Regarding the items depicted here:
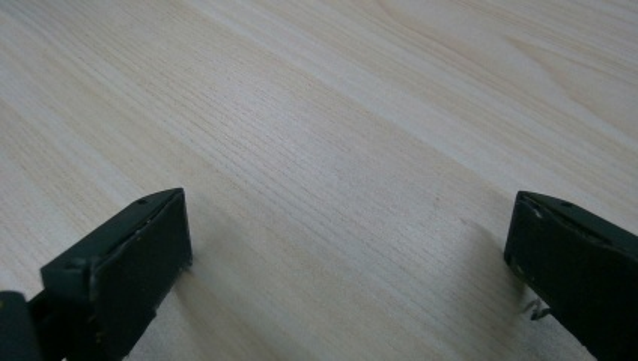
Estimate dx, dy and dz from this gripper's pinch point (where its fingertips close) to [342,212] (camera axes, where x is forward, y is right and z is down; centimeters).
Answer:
(0.8, 0.0, 0.5)

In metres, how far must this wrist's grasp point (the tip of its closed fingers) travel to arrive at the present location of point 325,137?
0.033

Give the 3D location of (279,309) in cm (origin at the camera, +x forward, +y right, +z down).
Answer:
(10.8, -1.3, 4.3)

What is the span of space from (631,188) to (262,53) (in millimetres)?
160

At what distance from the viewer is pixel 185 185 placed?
0.126 m

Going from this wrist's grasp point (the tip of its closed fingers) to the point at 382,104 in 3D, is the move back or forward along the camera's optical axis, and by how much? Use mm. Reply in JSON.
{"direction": "forward", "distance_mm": 28}

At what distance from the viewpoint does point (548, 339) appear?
0.100 metres

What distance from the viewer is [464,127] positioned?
13.5cm

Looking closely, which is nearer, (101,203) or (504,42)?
(101,203)

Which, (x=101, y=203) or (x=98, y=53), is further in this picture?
(x=98, y=53)

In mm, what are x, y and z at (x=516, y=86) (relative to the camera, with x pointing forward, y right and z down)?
(143, 88, -41)

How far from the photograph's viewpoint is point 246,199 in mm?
124

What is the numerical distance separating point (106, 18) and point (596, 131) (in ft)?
0.764

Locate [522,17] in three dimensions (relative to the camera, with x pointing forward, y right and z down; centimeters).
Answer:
(16.1, 10.2, -8.1)

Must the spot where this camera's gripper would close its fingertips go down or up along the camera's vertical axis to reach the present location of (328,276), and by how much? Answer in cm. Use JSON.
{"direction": "down", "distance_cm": 2.6}

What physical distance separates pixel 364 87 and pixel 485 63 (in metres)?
0.058

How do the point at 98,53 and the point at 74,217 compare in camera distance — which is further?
the point at 98,53

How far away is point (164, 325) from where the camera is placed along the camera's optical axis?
97 mm

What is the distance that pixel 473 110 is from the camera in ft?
0.454

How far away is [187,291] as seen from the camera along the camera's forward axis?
4.25 inches

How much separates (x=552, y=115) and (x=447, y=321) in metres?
0.098

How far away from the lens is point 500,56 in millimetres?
151

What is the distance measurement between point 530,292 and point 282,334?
0.082 meters

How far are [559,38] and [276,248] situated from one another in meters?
0.164

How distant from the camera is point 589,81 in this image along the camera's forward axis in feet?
0.472
